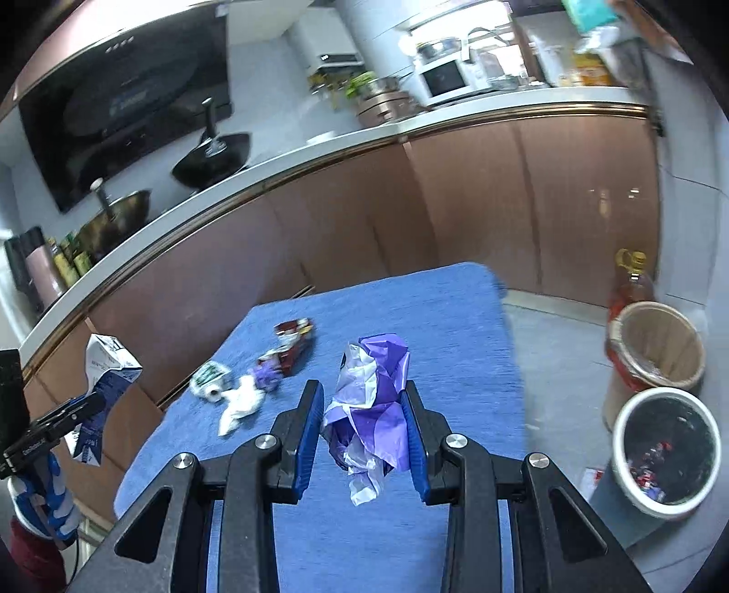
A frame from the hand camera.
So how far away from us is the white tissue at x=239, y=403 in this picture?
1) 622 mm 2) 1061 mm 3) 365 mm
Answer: 3) 365 mm
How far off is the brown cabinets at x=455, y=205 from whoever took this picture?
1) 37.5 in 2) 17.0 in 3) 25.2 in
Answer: 1) 37.5 in
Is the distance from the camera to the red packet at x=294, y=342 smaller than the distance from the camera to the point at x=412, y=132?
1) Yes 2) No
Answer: 1) Yes
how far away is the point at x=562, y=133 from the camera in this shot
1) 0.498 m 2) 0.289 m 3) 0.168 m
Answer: 1) 0.498 m
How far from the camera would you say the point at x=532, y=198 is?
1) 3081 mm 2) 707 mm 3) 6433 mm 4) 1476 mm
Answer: 2) 707 mm
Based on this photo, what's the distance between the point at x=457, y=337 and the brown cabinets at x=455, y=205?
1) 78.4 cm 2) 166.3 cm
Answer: 1) 78.4 cm
